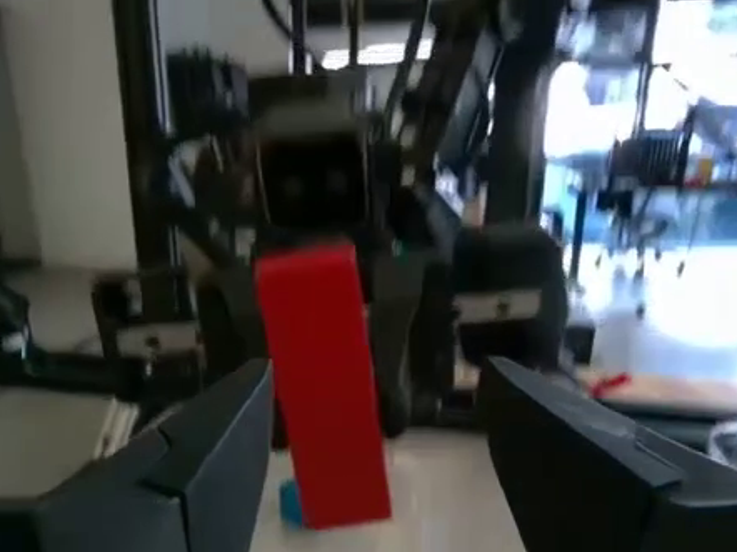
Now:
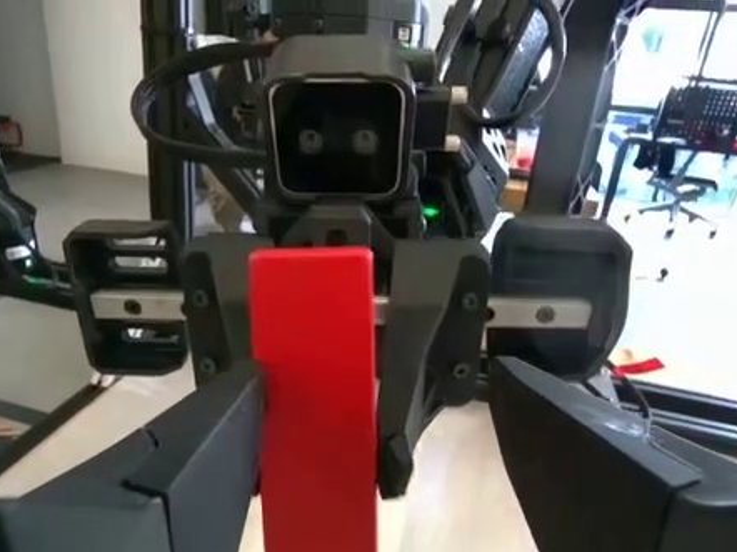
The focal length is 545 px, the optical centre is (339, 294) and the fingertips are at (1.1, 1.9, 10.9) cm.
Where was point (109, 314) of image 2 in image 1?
[132, 351]
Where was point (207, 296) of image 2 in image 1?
[222, 313]
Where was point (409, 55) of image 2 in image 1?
[364, 115]
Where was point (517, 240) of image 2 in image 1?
[471, 247]
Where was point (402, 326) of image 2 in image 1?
[385, 317]
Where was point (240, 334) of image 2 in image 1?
[254, 336]
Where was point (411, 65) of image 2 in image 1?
[366, 122]
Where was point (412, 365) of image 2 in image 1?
[396, 344]
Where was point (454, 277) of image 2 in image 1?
[422, 275]
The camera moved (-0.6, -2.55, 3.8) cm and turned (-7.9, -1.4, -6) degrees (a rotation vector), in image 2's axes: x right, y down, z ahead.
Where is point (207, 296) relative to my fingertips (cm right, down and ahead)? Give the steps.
In image 1: (222, 313)
Lens distortion: small
Corrected for the turn = (222, 313) rotated by (7.9, 1.4, 6) degrees = (238, 226)
Parallax in y = 226 - 296 = -70 px
Pixels from centre = 226 - 294 = -68 px
Depth = (focal length × move down - pixels from centre × move ahead) / parallax = (545 × (-2.55) - (-68) × 3.8) / (-70) = (-1389.75 - (-258.4)) / (-70) = -1131.35 / (-70) = 16.2 cm
Right of the camera = (x - centre x) × depth / focal length = (207 - 339) × 16.2 / 545 = -3.9 cm
Down from the camera = (y - centre y) × depth / focal length = (296 - 294) × 16.2 / 545 = 0.1 cm
Offset = (right, down, depth) - fingertips = (-3.9, 0.1, 16.2) - (1.1, 1.9, 10.9) = (-5.0, -1.8, 5.3) cm
Between the fingers? no
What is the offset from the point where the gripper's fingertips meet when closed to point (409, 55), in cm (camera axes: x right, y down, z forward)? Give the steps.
In image 1: (364, 115)
Lens distortion: small
Corrected for the turn = (364, 115) rotated by (7.9, 1.4, 6) degrees = (403, 32)
Parallax in y = 32 - 55 = -23 px
Pixels from centre = 32 - 294 = -262 px
Depth = (focal length × move down - pixels from centre × move ahead) / parallax = (545 × (-2.55) - (-262) × 3.8) / (-23) = (-1389.75 - (-995.6)) / (-23) = -394.15 / (-23) = 17.1 cm
Right of the camera = (x - centre x) × depth / focal length = (409 - 339) × 17.1 / 545 = 2.2 cm
Down from the camera = (y - centre y) × depth / focal length = (55 - 294) × 17.1 / 545 = -7.5 cm
Offset = (right, down, depth) - fingertips = (2.2, -7.5, 17.1) - (1.1, 1.9, 10.9) = (1.1, -9.4, 6.2) cm
Between the fingers? no
